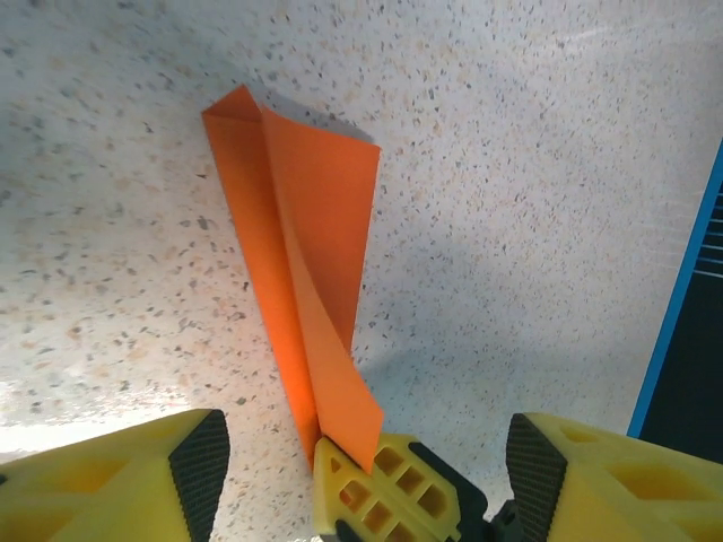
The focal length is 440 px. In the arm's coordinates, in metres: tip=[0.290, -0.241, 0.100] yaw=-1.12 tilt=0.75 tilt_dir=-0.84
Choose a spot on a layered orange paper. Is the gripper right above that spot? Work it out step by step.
Layered orange paper: pixel (297, 181)
Where the gripper would land: (202, 312)
Gap right in the picture ≈ 0.041 m
Gap up in the picture ≈ 0.045 m
Picture right, in the arm's axes = (cos(yaw), sin(yaw)) = (cos(-1.12), sin(-1.12)) = (0.436, -0.900)
Picture up, in the arm's axes = (-sin(yaw), cos(yaw)) = (0.900, 0.436)
Move = gap right × picture right + gap up × picture up = 0.041 × (0.436, -0.900) + 0.045 × (0.900, 0.436) = (0.058, -0.017) m
Goal = tip + move = (0.290, -0.241) + (0.058, -0.017) = (0.348, -0.258) m
Distance to move = √(0.058² + (-0.017)²) = 0.060 m
Lined up (within 0.02 m)? 0.060 ≥ 0.02, so no
